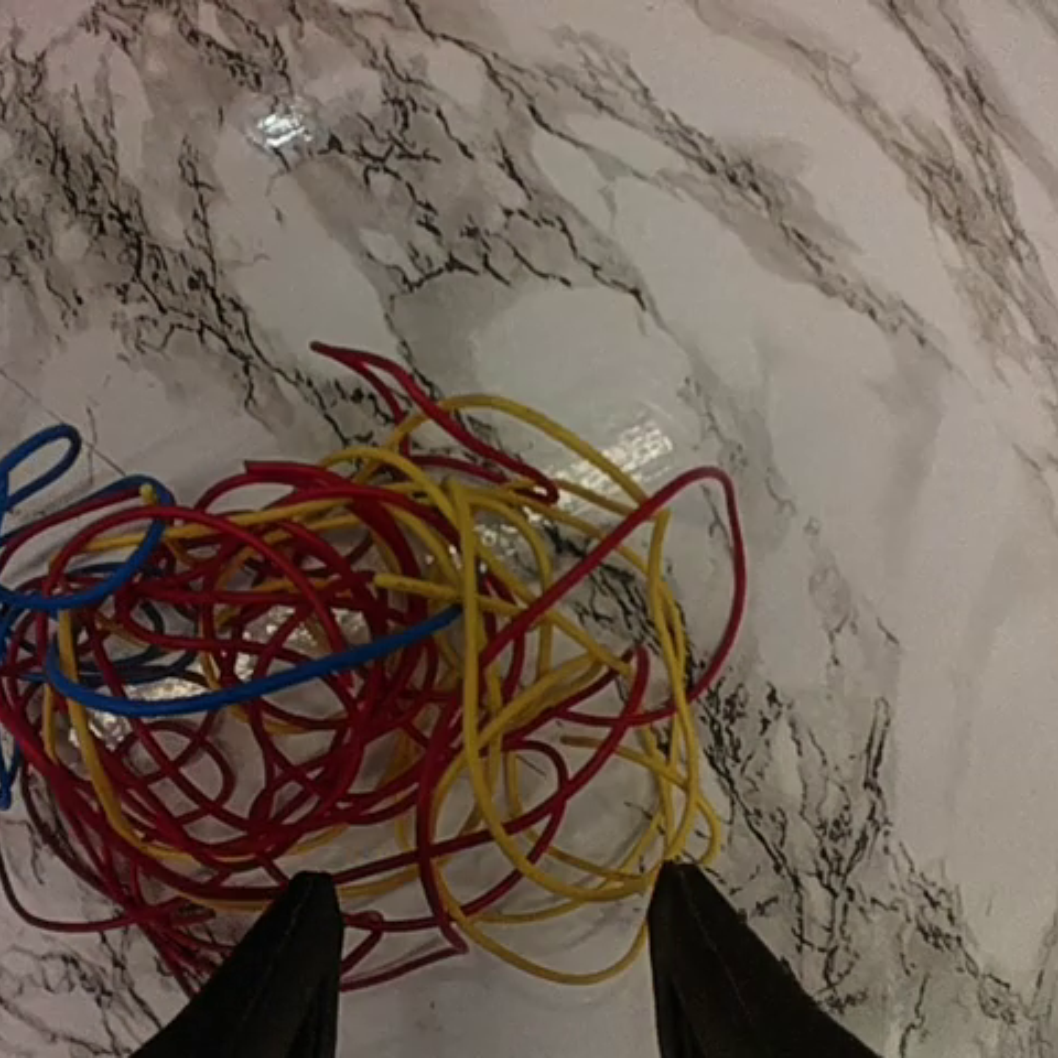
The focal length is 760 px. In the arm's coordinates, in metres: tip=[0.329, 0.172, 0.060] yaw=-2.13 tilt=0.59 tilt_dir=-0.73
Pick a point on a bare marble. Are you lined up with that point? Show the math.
Bare marble: pixel (873, 254)
Spot straight below the gripper: (471, 826)
Error right in the image ≈ 0.102 m
Error up in the image ≈ 0.127 m
Image right, in the arm's axes = (cos(yaw), sin(yaw)) = (cos(-2.13), sin(-2.13)) = (-0.531, -0.848)
Image up, in the arm's axes = (-sin(yaw), cos(yaw)) = (0.848, -0.531)
Move = error right * image right + error up * image up = 0.102 * (-0.531, -0.848) + 0.127 * (0.848, -0.531) = (0.054, -0.154) m
Goal = tip + move = (0.329, 0.172) + (0.054, -0.154) = (0.383, 0.018) m
Distance to move = sqrt(0.054^2 + (-0.154)^2) = 0.163 m
Lined up (within 0.02 m)? 0.163 >= 0.02, so no
